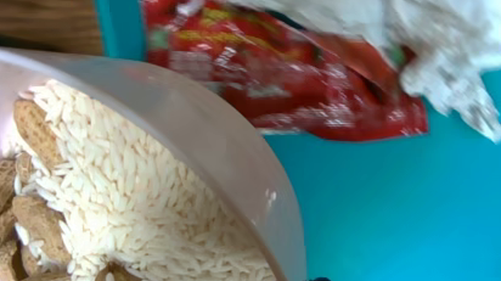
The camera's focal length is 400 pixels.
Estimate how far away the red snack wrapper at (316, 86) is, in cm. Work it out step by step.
True size ≈ 15.0 cm
Edge pixels: (144, 23), (427, 128)
Size in pixels = √((427 − 144)² + (128 − 23)²) = 302 px
Distance = focal length × true size ÷ size in pixels = 400 × 15.0 ÷ 302 = 19.9 cm
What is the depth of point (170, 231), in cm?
11.2
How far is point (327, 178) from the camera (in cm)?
22.2
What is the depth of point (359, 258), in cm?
23.5
